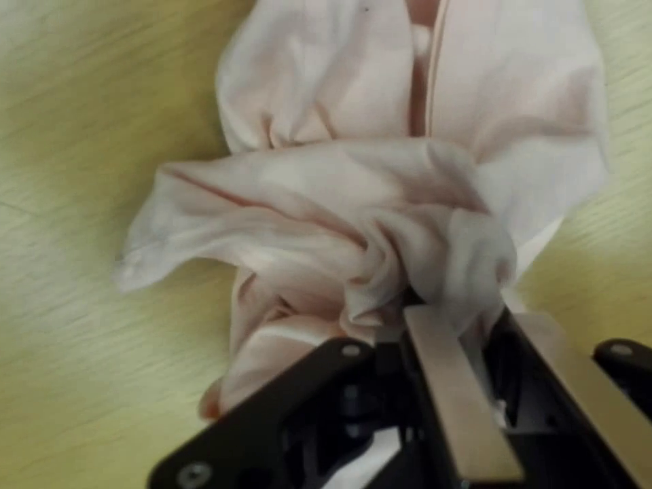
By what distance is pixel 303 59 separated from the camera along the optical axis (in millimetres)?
162

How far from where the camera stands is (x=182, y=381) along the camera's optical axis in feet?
0.773

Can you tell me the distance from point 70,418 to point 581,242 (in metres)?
0.247

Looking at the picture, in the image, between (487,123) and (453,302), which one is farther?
(487,123)

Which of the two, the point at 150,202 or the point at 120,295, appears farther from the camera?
the point at 120,295

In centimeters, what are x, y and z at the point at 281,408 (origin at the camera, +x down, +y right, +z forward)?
(3.2, -0.8, 9.7)

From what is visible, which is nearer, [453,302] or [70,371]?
[453,302]

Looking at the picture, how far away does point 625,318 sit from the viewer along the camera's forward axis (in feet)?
0.739

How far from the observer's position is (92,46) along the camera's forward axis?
7.08 inches

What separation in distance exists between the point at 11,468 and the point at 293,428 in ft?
0.749

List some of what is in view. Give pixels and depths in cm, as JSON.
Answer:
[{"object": "cloth", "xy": [325, 176], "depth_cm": 15.9}]

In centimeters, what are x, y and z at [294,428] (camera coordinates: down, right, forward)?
(3.5, -0.6, 9.4)

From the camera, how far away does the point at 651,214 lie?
0.206m

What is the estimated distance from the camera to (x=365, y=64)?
16.1cm

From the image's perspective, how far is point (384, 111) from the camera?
0.542ft

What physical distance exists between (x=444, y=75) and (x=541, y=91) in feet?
0.104

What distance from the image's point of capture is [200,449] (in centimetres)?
8.6

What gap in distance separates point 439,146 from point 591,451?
92 mm
